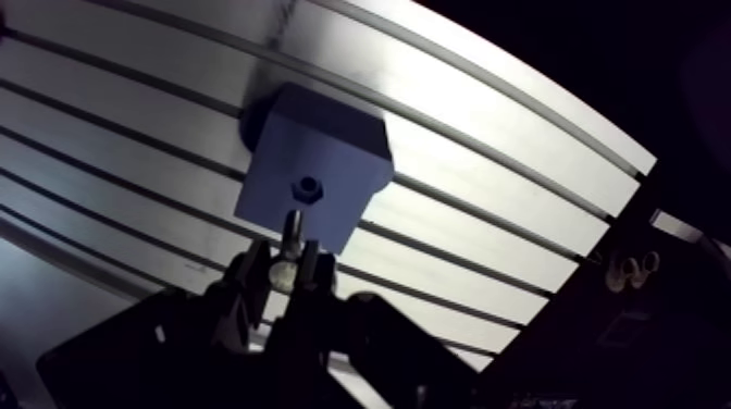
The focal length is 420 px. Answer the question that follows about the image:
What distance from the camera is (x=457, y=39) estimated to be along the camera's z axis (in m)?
0.26

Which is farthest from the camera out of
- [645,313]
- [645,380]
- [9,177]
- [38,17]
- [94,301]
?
[645,380]

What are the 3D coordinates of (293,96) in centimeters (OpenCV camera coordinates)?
(-4.3, -7.6, 25.5)

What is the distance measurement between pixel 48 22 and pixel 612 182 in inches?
19.60

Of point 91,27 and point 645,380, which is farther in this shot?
point 645,380

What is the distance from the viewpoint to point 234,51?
0.871 feet

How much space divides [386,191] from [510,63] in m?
0.14

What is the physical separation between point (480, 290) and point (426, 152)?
15.4 cm

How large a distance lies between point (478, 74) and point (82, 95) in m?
0.31

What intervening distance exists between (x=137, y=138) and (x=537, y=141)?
321 mm

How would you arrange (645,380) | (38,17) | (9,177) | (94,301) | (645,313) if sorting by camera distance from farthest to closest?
1. (645,380)
2. (645,313)
3. (94,301)
4. (9,177)
5. (38,17)

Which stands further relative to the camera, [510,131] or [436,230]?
[436,230]

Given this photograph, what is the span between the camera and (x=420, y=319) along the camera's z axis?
40.3 centimetres

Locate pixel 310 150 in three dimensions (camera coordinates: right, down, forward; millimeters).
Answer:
(-28, -37, 231)

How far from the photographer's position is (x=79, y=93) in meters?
0.28

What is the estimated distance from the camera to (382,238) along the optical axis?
350mm

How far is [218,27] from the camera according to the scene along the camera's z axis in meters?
0.26

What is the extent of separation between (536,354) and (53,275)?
2.06 metres

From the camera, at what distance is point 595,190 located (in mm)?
322

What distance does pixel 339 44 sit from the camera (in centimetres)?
26.4

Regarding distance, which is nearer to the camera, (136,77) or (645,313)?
(136,77)

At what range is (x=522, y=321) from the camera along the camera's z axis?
1.332 ft

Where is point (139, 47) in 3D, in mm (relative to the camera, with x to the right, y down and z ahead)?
(-164, -125, 259)
